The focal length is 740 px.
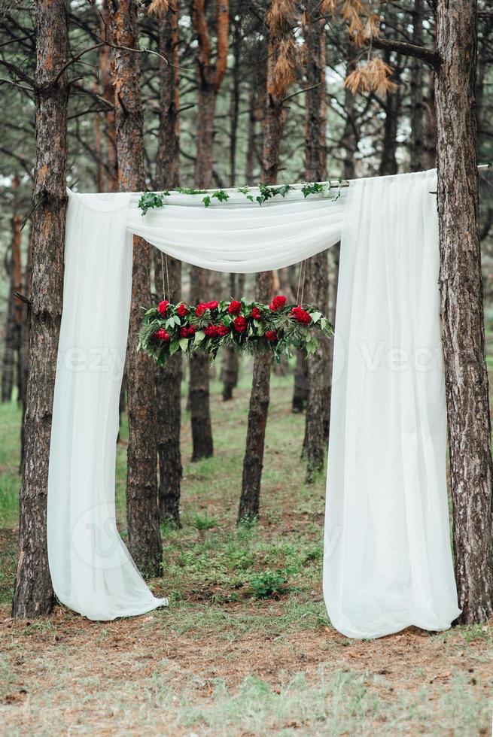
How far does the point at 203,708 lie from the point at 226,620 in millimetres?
1519

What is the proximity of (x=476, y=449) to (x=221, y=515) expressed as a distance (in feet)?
16.0

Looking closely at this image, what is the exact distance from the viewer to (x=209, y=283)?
15062mm

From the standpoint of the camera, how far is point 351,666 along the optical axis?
4.61 meters

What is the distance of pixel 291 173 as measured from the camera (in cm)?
1789

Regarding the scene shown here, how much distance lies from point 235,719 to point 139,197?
4.01 m

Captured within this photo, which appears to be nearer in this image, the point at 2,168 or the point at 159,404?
the point at 159,404

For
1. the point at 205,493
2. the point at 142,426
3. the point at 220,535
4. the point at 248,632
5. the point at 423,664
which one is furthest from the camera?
the point at 205,493

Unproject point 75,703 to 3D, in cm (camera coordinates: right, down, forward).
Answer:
(-100, 195, 429)

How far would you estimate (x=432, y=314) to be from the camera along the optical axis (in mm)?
5379

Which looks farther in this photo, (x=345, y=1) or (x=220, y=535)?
(x=220, y=535)

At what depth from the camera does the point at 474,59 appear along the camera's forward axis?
17.2 feet

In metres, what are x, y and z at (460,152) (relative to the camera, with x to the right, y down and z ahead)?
(1.50, -1.52, 5.18)

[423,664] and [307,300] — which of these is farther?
[307,300]

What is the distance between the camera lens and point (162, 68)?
30.5ft

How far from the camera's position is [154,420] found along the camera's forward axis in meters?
6.92

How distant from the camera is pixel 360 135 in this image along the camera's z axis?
16812 mm

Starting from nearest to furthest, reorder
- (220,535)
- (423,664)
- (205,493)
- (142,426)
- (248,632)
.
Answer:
(423,664)
(248,632)
(142,426)
(220,535)
(205,493)

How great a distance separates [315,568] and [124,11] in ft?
18.4

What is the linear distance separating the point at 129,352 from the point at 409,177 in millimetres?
2981

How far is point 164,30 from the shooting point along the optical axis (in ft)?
30.9

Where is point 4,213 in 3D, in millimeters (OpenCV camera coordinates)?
(-5969, -3840, 18188)

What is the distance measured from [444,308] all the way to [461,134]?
1228 millimetres
